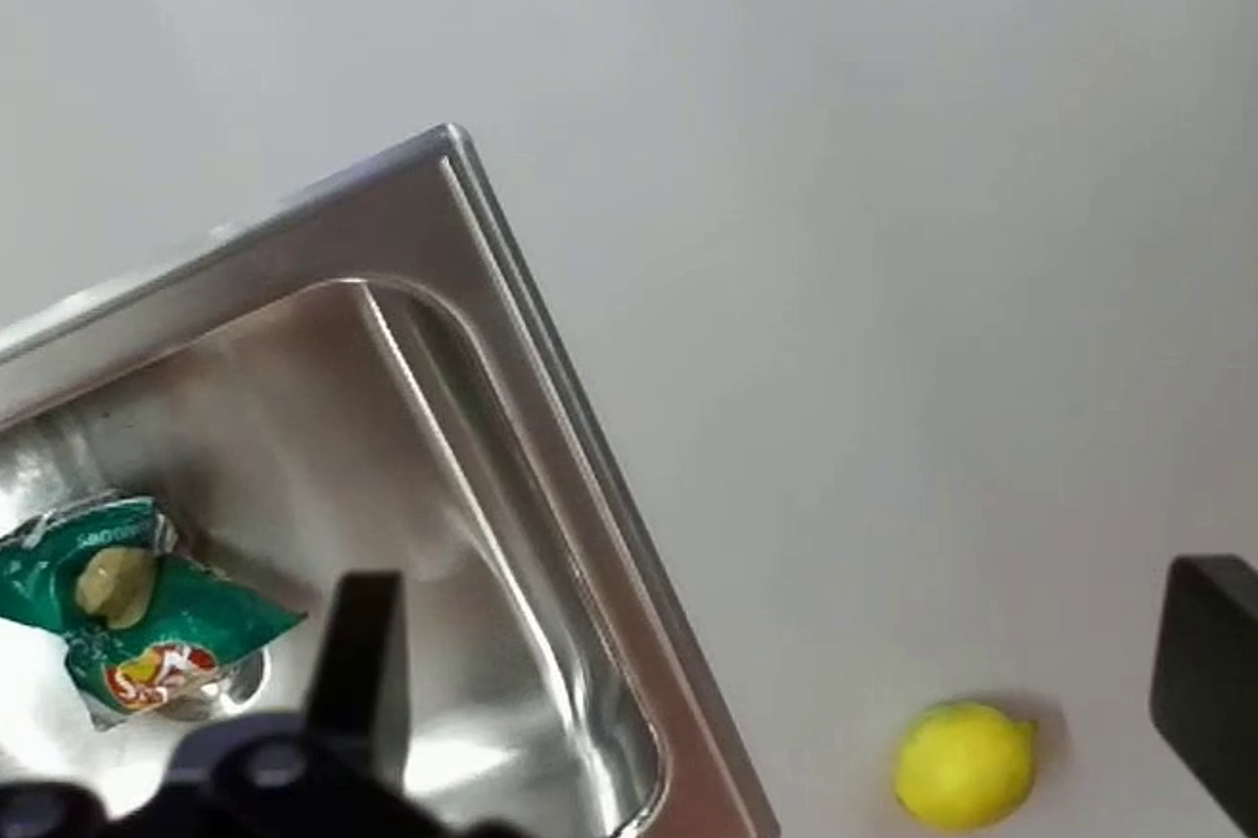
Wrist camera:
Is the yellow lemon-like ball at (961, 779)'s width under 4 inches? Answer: yes
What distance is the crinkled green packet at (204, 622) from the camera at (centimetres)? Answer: I'd say 64.9 centimetres.
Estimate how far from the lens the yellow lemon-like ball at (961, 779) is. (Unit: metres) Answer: The depth is 0.608 metres.
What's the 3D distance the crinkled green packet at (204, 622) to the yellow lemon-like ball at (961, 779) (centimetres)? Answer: Around 34.7 centimetres, point to point.
